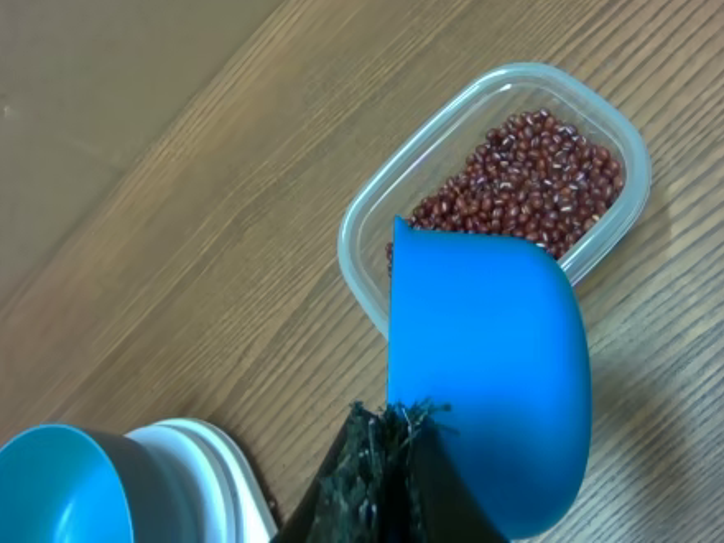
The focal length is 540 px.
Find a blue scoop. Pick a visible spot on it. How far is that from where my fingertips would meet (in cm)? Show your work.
Where the fingertips would meet: at (402, 439), depth ~ 9.5 cm
Blue scoop: at (486, 321), depth ~ 11.5 cm
Ahead = object depth - fingertip depth = 11.5 - 9.5 = 2.0 cm
Right of the fingertips ~ 1.8 cm
Down from the fingertips ~ -1.8 cm
Total distance = sqrt(ahead**2 + right**2 + down**2) = sqrt(2.0**2 + 1.8**2 + (-1.8)**2) = 3.2 cm
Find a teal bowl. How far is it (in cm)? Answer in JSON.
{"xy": [73, 486], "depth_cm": 36.0}
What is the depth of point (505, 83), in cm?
28.8
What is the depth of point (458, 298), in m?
0.12
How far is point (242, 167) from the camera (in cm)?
45.6
